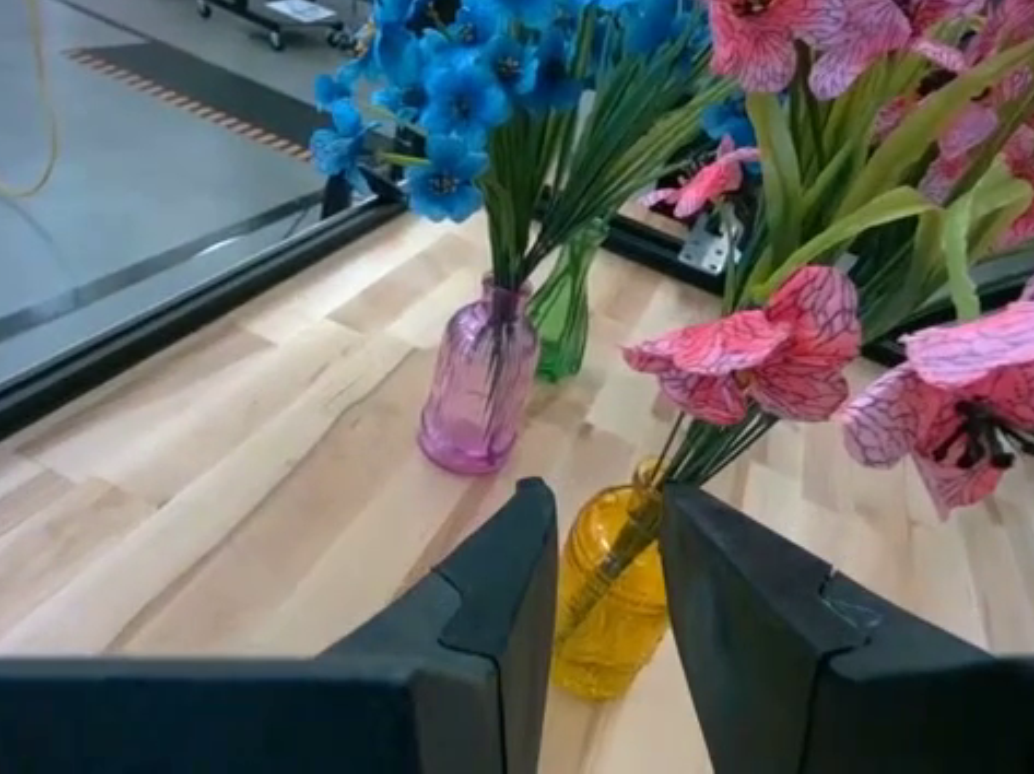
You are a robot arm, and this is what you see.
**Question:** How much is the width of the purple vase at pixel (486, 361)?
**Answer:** roughly 6.0 cm

